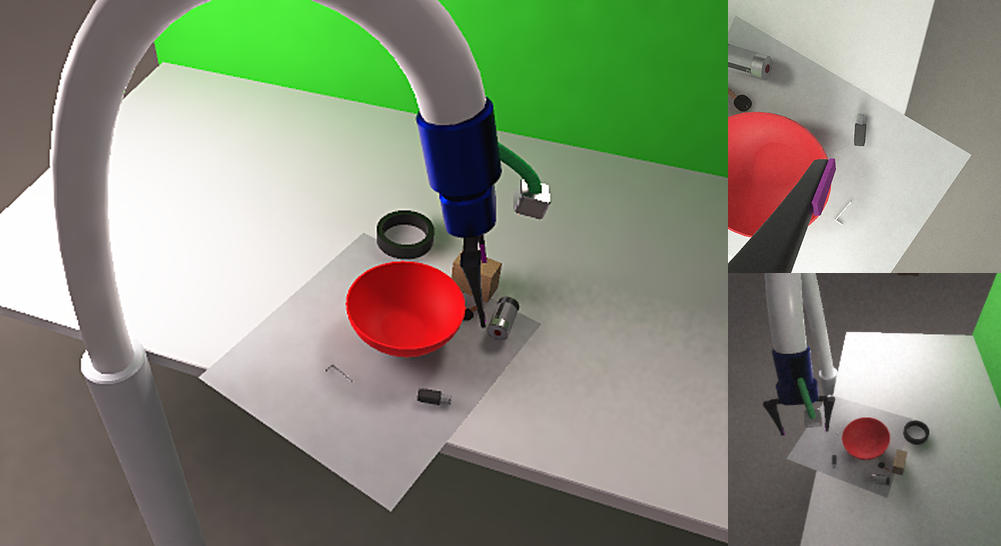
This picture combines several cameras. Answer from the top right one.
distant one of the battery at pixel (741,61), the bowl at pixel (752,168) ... the bowl
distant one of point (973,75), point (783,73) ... point (973,75)
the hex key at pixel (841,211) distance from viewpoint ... 397 millimeters
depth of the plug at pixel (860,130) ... 356 millimeters
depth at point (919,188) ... 391 millimeters
